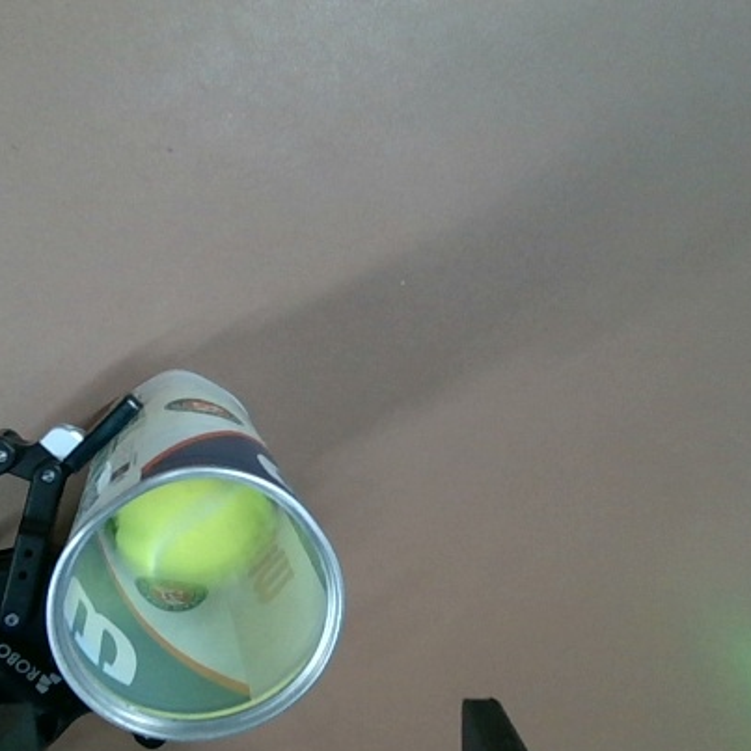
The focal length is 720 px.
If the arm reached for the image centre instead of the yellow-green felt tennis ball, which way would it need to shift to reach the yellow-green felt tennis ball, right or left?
Left.
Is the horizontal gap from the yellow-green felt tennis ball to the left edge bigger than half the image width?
No.
